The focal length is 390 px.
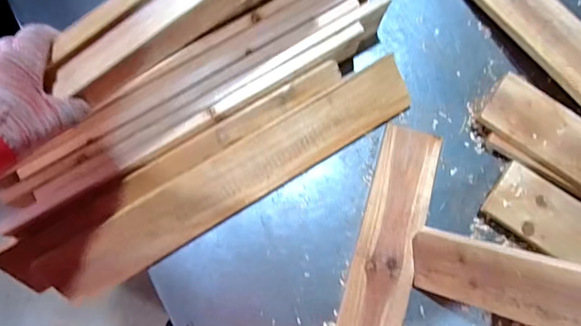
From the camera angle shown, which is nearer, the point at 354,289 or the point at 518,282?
the point at 518,282

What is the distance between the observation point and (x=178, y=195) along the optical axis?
48.4 centimetres

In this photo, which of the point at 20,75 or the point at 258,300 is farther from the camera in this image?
the point at 258,300

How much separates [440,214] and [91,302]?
1107 mm

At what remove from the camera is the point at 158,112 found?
47.2cm

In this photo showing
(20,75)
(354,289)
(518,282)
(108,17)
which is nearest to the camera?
(20,75)

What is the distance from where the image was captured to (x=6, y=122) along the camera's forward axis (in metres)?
0.286

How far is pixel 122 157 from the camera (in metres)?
0.463

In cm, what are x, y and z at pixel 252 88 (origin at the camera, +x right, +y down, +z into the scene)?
(-4.7, -9.2, 48.3)

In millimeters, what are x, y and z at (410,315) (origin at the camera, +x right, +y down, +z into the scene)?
(155, 197, 504)

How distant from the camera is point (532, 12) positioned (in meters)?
0.529

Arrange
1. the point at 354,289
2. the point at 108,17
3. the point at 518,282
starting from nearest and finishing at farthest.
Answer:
1. the point at 108,17
2. the point at 518,282
3. the point at 354,289

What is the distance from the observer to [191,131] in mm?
474

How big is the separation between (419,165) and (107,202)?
401 mm

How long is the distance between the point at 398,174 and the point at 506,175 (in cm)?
13.9

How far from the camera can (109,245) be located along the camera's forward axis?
0.477 m

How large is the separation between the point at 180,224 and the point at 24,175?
0.606ft

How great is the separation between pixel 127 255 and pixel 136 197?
80 millimetres

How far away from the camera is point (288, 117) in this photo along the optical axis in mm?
498

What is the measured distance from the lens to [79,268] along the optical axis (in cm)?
48.1

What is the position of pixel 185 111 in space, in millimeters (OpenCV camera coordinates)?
(-127, -63, 475)

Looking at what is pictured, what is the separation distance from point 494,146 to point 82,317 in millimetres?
1222

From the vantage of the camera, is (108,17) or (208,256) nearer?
(108,17)
